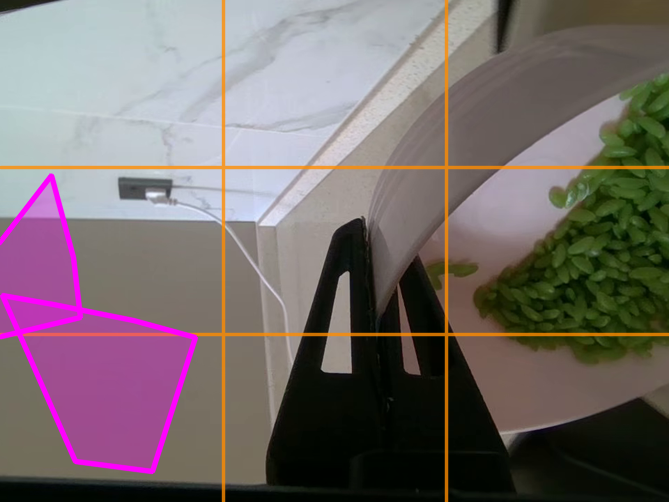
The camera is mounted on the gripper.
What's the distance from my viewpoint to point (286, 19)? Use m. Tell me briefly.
The camera sees point (286, 19) at a depth of 0.420 m.
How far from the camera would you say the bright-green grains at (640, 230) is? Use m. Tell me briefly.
The distance from the camera to the bright-green grains at (640, 230) is 0.144 m.
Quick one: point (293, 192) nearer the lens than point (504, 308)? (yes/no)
no
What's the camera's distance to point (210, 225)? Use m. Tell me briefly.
From the lens, point (210, 225) is about 1.002 m away.
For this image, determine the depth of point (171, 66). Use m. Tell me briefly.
Measured from the camera, point (171, 66) is 0.468 m away.
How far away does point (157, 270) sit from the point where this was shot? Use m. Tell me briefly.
From where the picture was taken, point (157, 270) is about 0.937 m away.
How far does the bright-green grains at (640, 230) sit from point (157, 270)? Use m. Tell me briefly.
Straight-line distance, point (157, 270) to the bright-green grains at (640, 230): 0.921 m.
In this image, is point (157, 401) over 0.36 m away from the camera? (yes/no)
yes
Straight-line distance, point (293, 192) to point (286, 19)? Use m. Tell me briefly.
The real-world distance between point (293, 192) and point (286, 19) is approximately 0.440 m.
